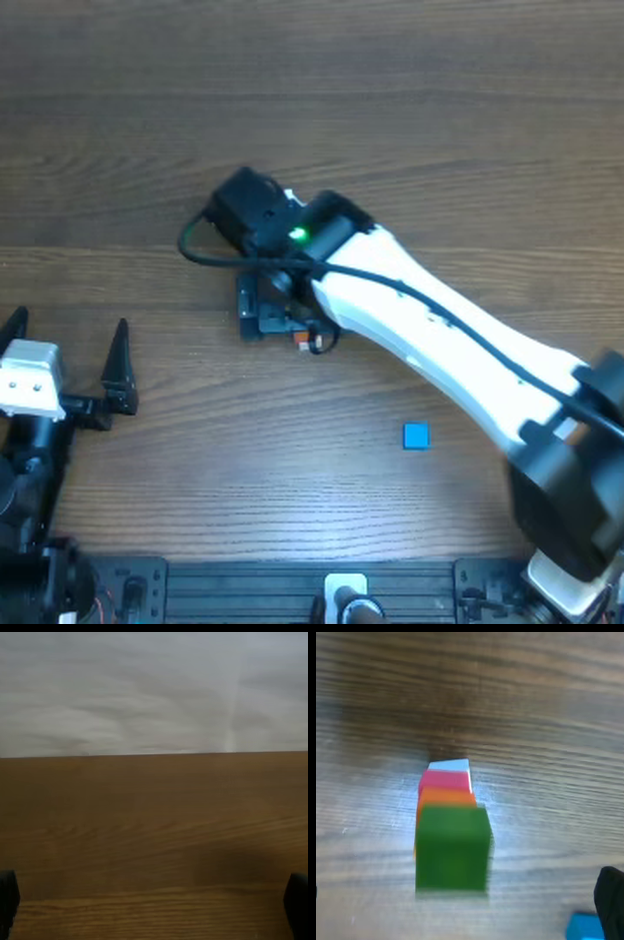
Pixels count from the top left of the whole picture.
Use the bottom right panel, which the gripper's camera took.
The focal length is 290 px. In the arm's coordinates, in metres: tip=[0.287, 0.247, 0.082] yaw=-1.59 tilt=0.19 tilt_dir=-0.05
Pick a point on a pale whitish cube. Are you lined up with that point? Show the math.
Pale whitish cube: at (450, 766)
Spot straight below the gripper: (454, 881)
Gap right in the picture ≈ -0.003 m
Gap up in the picture ≈ 0.021 m
Picture right, in the arm's axes = (cos(yaw), sin(yaw)) = (cos(-1.59), sin(-1.59)) = (-0.019, -1.000)
Picture up, in the arm's axes = (-sin(yaw), cos(yaw)) = (1.000, -0.019)
Move = gap right × picture right + gap up × picture up = -0.003 × (-0.019, -1.000) + 0.021 × (1.000, -0.019) = (0.021, 0.003) m
Goal = tip + move = (0.287, 0.247) + (0.021, 0.003) = (0.308, 0.250) m
Distance to move = √(0.021² + 0.003²) = 0.021 m
Lined up (within 0.02 m)? 0.021 ≥ 0.02, so no
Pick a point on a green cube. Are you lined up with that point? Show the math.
Green cube: at (452, 849)
Spot straight below the gripper: (454, 881)
Gap right in the picture ≈ -0.001 m
Gap up in the picture ≈ 0.014 m
Picture right, in the arm's axes = (cos(yaw), sin(yaw)) = (cos(-1.59), sin(-1.59)) = (-0.019, -1.000)
Picture up, in the arm's axes = (-sin(yaw), cos(yaw)) = (1.000, -0.019)
Move = gap right × picture right + gap up × picture up = -0.001 × (-0.019, -1.000) + 0.014 × (1.000, -0.019) = (0.014, 0.001) m
Goal = tip + move = (0.287, 0.247) + (0.014, 0.001) = (0.301, 0.248) m
Distance to move = √(0.014² + 0.001²) = 0.014 m
Lined up (within 0.02 m)? 0.014 < 0.02, so yes
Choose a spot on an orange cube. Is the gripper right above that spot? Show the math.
Orange cube: at (447, 796)
Spot straight below the gripper: (454, 881)
Gap right in the picture ≈ -0.004 m
Gap up in the picture ≈ 0.019 m
Picture right, in the arm's axes = (cos(yaw), sin(yaw)) = (cos(-1.59), sin(-1.59)) = (-0.019, -1.000)
Picture up, in the arm's axes = (-sin(yaw), cos(yaw)) = (1.000, -0.019)
Move = gap right × picture right + gap up × picture up = -0.004 × (-0.019, -1.000) + 0.019 × (1.000, -0.019) = (0.019, 0.004) m
Goal = tip + move = (0.287, 0.247) + (0.019, 0.004) = (0.306, 0.251) m
Distance to move = √(0.019² + 0.004²) = 0.019 m
Lined up (within 0.02 m)? 0.019 < 0.02, so yes
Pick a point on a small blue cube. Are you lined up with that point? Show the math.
Small blue cube: at (584, 929)
Spot straight below the gripper: (454, 881)
Gap right in the picture ≈ 0.101 m
Gap up in the picture ≈ -0.104 m
Picture right, in the arm's axes = (cos(yaw), sin(yaw)) = (cos(-1.59), sin(-1.59)) = (-0.019, -1.000)
Picture up, in the arm's axes = (-sin(yaw), cos(yaw)) = (1.000, -0.019)
Move = gap right × picture right + gap up × picture up = 0.101 × (-0.019, -1.000) + (-0.104) × (1.000, -0.019) = (-0.106, -0.099) m
Goal = tip + move = (0.287, 0.247) + (-0.106, -0.099) = (0.181, 0.148) m
Distance to move = √((-0.106)² + (-0.099)²) = 0.145 m
Lined up (within 0.02 m)? 0.145 ≥ 0.02, so no
